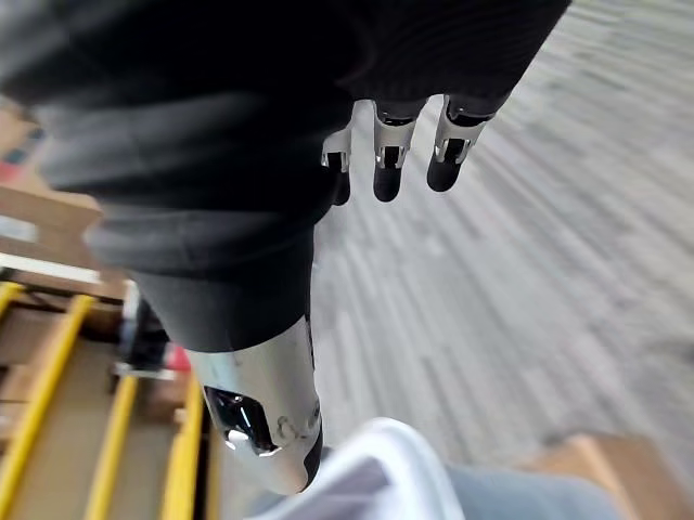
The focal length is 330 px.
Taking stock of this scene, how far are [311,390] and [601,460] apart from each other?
595 mm

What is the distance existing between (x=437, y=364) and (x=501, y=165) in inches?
20.08

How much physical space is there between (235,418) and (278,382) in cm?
1.4

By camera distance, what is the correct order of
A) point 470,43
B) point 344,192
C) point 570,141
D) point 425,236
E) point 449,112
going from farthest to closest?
point 425,236
point 570,141
point 344,192
point 449,112
point 470,43

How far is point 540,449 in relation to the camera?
0.59m

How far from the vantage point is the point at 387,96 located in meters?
0.07

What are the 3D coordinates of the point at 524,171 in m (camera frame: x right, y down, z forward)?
(0.422, -0.228, 0.751)

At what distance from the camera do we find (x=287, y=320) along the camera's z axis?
0.227 feet

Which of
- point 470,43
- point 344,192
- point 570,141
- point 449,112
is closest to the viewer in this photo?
point 470,43

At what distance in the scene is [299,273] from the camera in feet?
0.22

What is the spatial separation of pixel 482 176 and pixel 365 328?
0.56 m

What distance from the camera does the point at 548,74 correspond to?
0.77 m

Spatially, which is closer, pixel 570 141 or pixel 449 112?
pixel 449 112

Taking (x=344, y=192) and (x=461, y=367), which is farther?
(x=461, y=367)

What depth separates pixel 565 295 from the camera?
0.61m

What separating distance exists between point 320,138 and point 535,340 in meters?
0.71

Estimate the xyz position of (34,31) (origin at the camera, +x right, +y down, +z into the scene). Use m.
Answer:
(-0.035, -0.028, 0.037)

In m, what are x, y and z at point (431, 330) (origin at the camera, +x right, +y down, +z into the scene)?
(0.240, 0.152, 0.856)

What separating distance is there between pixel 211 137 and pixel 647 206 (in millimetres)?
736

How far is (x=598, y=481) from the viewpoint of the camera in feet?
1.43

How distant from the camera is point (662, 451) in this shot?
0.46 m

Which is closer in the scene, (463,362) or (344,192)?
(344,192)

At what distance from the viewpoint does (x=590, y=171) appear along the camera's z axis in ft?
2.08
